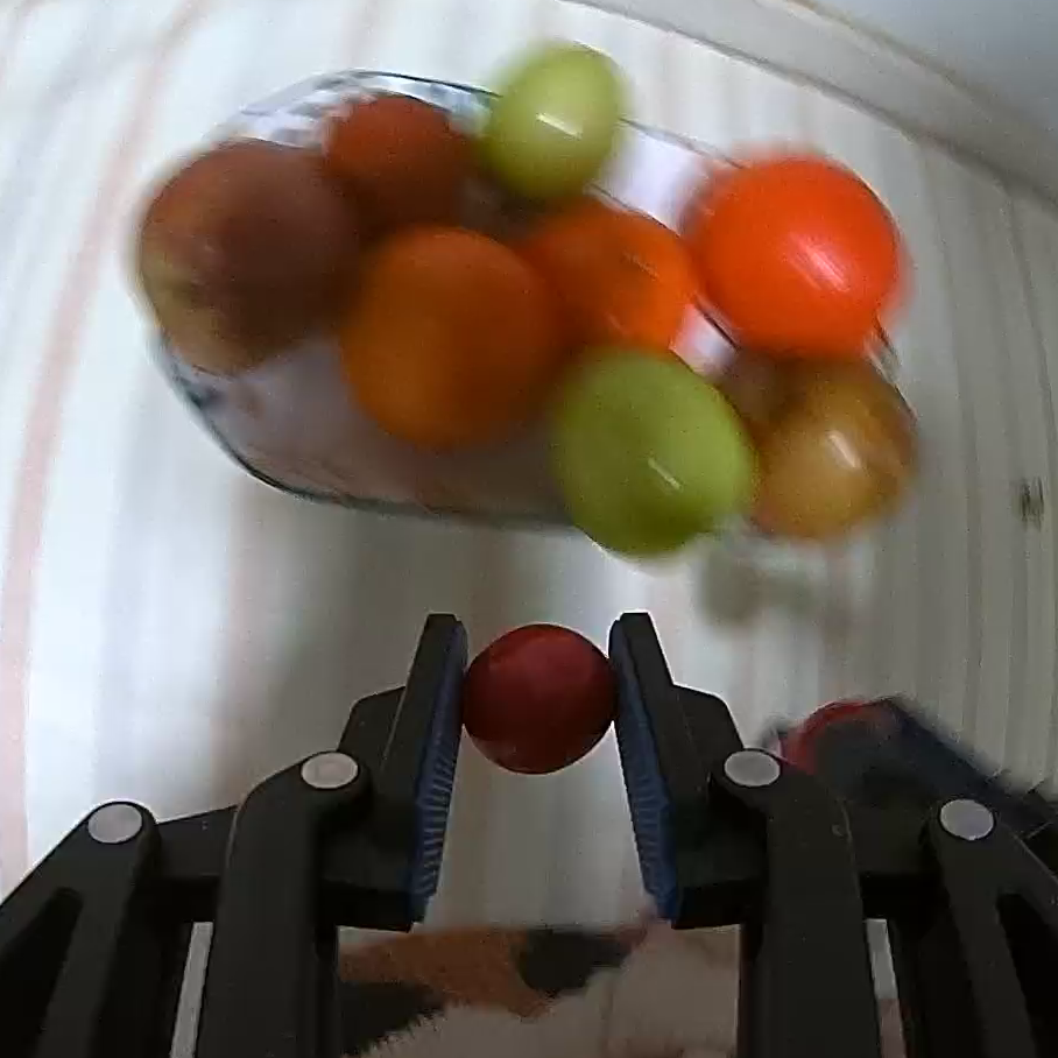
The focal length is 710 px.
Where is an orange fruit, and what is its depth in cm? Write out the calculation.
Pixel: (452, 333)
Endpoints: (395, 437), (507, 242)
Size in the image = √((507 - 395)² + (437 - 242)²) = 225 px
True size ≈ 6.5 cm
Distance = focal length · true size / size in the image = 710 · 6.5 / 225 = 20.5 cm
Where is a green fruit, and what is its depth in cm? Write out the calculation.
Pixel: (650, 450)
Endpoints: (601, 351), (688, 544)
Size in the image = √((688 - 601)² + (544 - 351)²) = 212 px
True size ≈ 6.1 cm
Distance = focal length · true size / size in the image = 710 · 6.1 / 212 = 20.4 cm
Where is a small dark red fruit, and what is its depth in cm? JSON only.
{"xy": [540, 700], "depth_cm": 10.7}
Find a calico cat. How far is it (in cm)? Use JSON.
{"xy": [528, 1009], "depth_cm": 21.0}
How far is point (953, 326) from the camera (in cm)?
33.1
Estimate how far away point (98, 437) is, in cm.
21.2
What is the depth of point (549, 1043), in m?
0.208
